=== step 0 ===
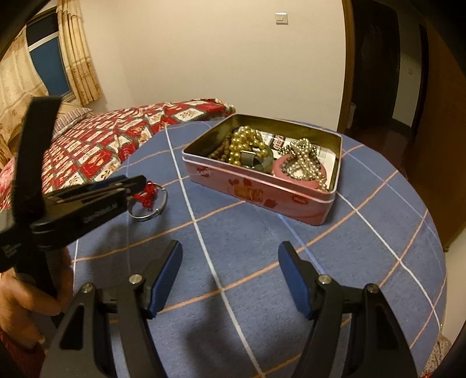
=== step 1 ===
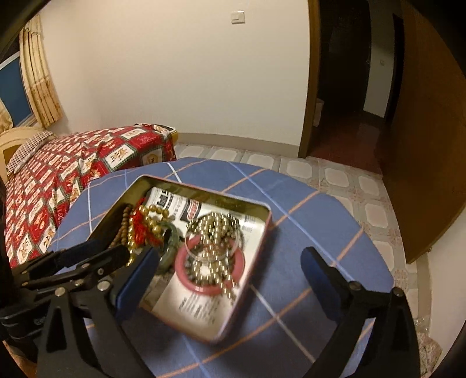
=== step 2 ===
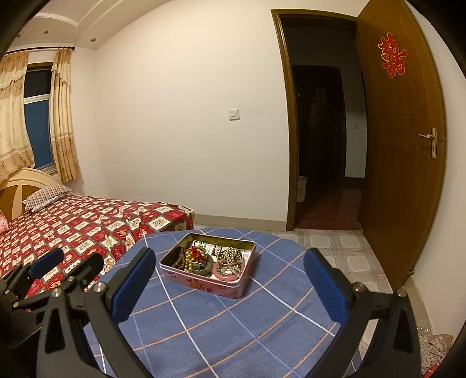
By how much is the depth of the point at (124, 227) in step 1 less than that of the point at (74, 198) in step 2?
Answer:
40.0 in.
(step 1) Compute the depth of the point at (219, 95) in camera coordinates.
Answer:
44.4 in.
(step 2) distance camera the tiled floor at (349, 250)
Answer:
45.6 in.
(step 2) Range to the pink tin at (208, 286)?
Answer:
13.1 in.
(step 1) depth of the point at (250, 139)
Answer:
52.4 in.
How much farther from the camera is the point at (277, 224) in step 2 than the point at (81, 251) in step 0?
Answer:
56.0 in.
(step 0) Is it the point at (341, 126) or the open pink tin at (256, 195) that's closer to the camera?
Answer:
The open pink tin at (256, 195).
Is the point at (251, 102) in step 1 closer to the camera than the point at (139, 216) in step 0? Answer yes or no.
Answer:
No.
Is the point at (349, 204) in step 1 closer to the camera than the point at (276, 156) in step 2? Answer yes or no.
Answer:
Yes.
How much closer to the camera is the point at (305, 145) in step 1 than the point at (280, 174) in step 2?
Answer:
8.2 in.
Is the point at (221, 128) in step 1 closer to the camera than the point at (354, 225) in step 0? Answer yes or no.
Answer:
No.
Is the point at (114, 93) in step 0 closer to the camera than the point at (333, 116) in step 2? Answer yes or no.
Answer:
Yes.
